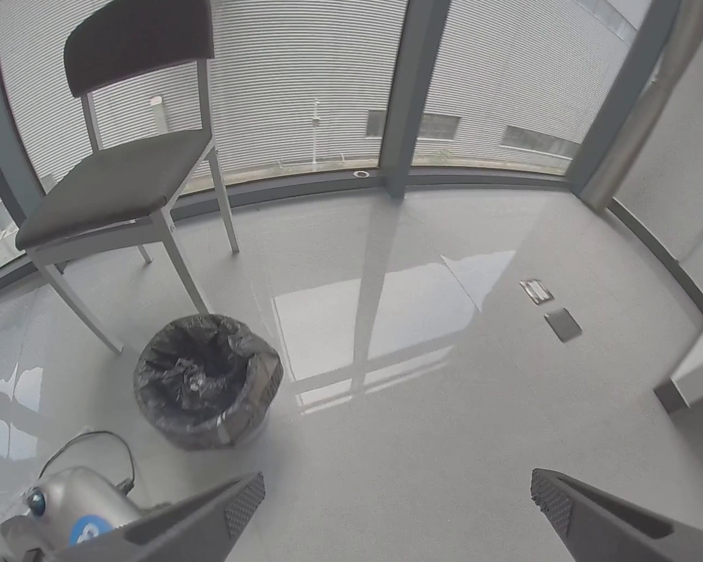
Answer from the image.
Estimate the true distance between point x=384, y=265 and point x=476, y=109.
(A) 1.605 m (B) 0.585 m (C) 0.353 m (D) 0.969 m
(D) 0.969 m
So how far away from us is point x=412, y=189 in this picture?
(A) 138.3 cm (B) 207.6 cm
(A) 138.3 cm
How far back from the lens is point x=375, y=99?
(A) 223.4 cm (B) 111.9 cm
(B) 111.9 cm
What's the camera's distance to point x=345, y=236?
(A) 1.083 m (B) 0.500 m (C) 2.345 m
(A) 1.083 m
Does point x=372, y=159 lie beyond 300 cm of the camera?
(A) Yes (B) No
(B) No
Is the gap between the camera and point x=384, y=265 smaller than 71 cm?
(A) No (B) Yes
(A) No
